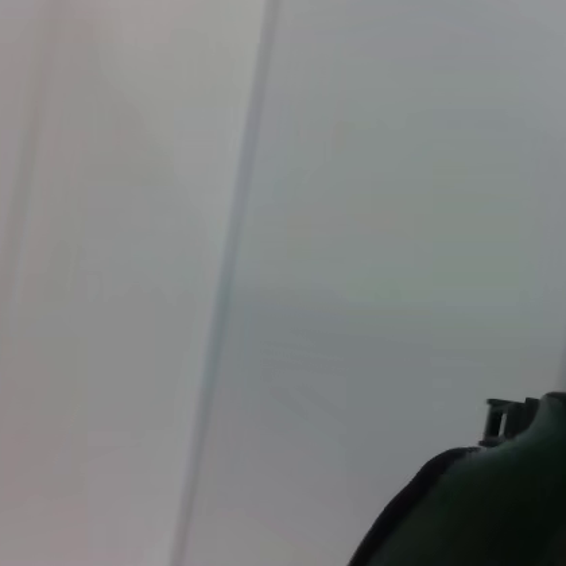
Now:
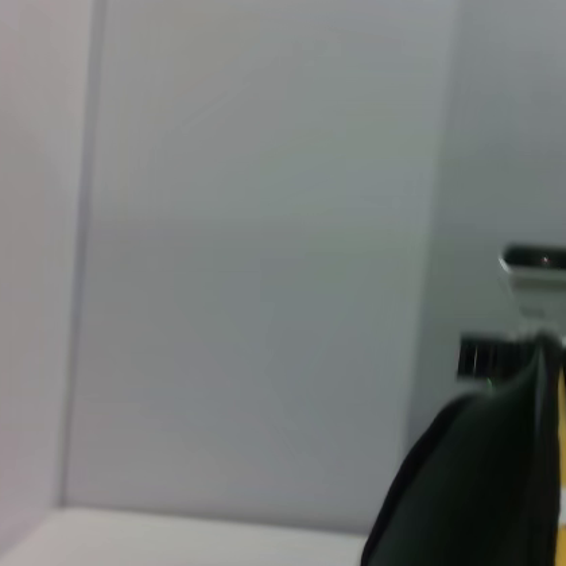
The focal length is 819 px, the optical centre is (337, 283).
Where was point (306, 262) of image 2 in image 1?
[419, 340]
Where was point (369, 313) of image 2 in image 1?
[482, 398]
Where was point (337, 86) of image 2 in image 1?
[460, 167]
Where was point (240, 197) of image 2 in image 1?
[356, 272]
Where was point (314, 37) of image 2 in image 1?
[440, 118]
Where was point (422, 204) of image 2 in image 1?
[542, 288]
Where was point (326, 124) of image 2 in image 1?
[447, 204]
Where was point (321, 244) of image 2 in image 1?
[435, 323]
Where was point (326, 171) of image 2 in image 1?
[444, 250]
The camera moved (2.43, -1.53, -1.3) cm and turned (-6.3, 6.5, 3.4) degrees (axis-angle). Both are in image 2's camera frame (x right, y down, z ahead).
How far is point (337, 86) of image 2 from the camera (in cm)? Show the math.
Match in image 1: (460, 167)
Lens distortion: small
With the camera's turn undone = (460, 167) rotated by (6.3, -6.5, -3.4) degrees = (358, 70)
Disparity in x = 358 - 337 = 21 px
Pixels from centre = 358 - 337 = 21 px
Depth = (focal length * move right - pixels from centre * move ahead) / disparity = (819 * 2.43 - 21 * (-1.3)) / 21 = (1990.17 - (-27.3)) / 21 = 2017.47 / 21 = 96.1 cm
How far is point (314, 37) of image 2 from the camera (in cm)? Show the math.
Match in image 1: (440, 118)
Lens distortion: small
With the camera's turn undone = (440, 118) rotated by (6.3, -6.5, -3.4) degrees = (335, 20)
Disparity in x = 335 - 314 = 21 px
Pixels from centre = 335 - 337 = -2 px
Depth = (focal length * move right - pixels from centre * move ahead) / disparity = (819 * 2.43 - (-2) * (-1.3)) / 21 = (1990.17 - 2.6) / 21 = 1987.57 / 21 = 94.6 cm
